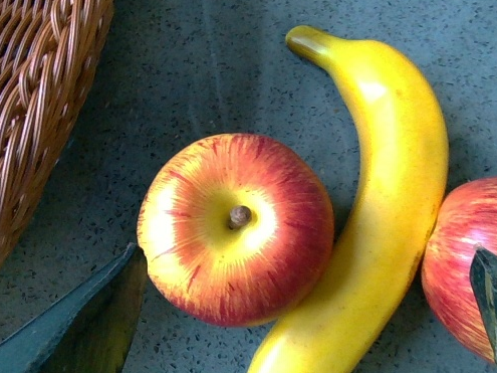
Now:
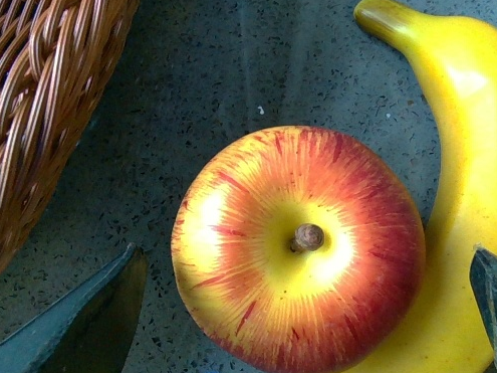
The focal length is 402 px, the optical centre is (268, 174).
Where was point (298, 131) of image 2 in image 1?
[231, 136]
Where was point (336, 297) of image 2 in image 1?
[261, 257]
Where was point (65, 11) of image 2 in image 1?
[45, 55]
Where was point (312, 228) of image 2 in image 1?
[242, 208]
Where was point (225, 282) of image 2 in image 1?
[176, 251]
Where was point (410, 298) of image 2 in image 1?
[318, 256]
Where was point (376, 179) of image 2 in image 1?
[289, 169]
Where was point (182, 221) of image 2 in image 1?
[143, 211]
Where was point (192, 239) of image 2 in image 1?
[151, 223]
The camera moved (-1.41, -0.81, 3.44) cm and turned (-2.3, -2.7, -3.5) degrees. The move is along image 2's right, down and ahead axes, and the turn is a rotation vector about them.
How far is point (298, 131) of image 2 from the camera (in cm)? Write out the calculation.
In image 1: (231, 136)
Lens distortion: small
Corrected for the turn = (231, 136) rotated by (2.3, 2.7, 3.5) degrees = (253, 118)
Parallax in x = 253 − 298 = -45 px
Pixels from centre = 253 − 268 = -15 px
Depth = (focal length × move right − pixels from centre × move ahead) / parallax = (402 × (-1.41) − (-15) × 3.44) / (-45) = (-566.82 − (-51.6)) / (-45) = -515.22 / (-45) = 11.4 cm
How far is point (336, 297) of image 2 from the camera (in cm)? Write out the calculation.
In image 1: (261, 257)
Lens distortion: small
Corrected for the turn = (261, 257) rotated by (2.3, 2.7, 3.5) degrees = (275, 240)
Parallax in x = 275 − 336 = -61 px
Pixels from centre = 275 − 268 = 7 px
Depth = (focal length × move right − pixels from centre × move ahead) / parallax = (402 × (-1.41) − 7 × 3.44) / (-61) = (-566.82 − 24.08) / (-61) = -590.9 / (-61) = 9.7 cm
